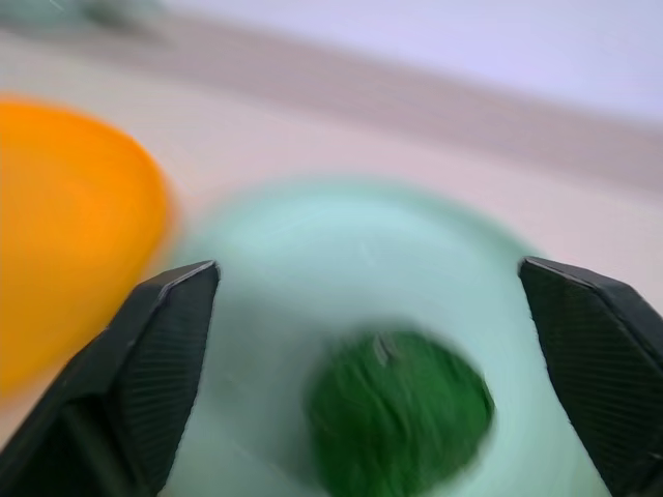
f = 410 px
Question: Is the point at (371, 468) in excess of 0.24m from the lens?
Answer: no

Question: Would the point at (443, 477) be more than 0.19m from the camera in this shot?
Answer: no

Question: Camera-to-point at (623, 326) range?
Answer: roughly 0.066m

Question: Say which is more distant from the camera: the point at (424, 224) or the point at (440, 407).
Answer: the point at (424, 224)

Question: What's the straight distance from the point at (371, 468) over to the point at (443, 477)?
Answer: roughly 0.022m

